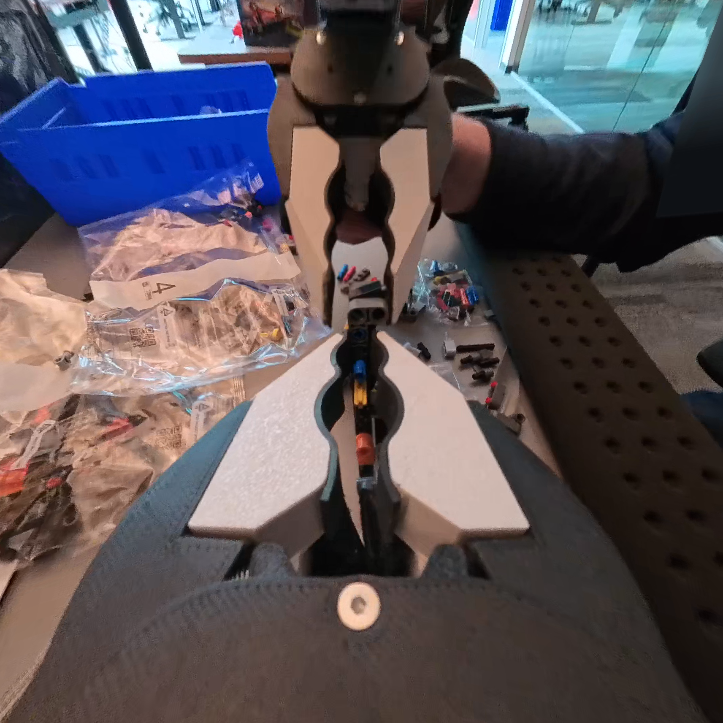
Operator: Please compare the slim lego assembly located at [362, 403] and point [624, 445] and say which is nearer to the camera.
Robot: the slim lego assembly located at [362, 403]
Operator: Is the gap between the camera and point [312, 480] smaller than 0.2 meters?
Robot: yes
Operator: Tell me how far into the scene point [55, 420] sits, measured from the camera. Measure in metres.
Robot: approx. 0.231 meters
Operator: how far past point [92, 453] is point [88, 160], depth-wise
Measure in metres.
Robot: approx. 0.152 meters
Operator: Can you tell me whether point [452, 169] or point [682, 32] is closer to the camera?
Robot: point [452, 169]
